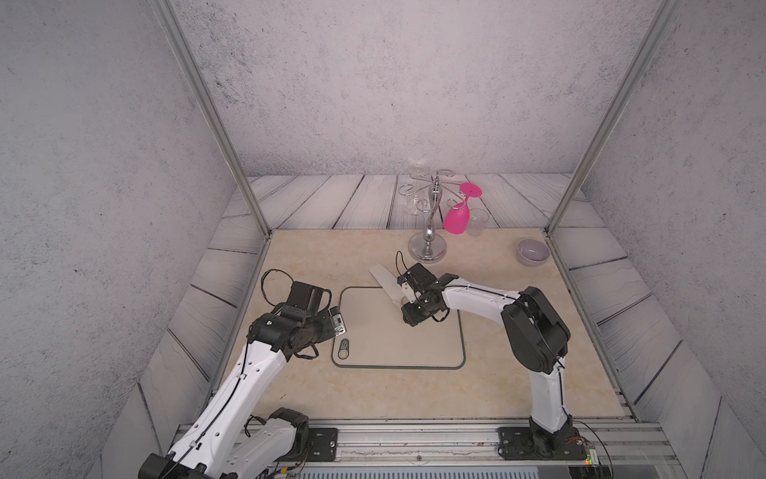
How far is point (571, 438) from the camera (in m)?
0.75
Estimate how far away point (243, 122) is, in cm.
93.4
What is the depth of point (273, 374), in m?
0.50
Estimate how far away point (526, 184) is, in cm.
111.3
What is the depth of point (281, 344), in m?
0.50
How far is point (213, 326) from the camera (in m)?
0.92
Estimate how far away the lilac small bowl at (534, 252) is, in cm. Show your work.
Physical span ≈ 13.3 cm
Edges: (516, 252), (551, 252)
Span in the image = 551 − 516 = 35 px
Focal length ≈ 300 px
Depth = focal length × physical span ÷ span in the image = 300 × 13.3 ÷ 35 = 114.0 cm
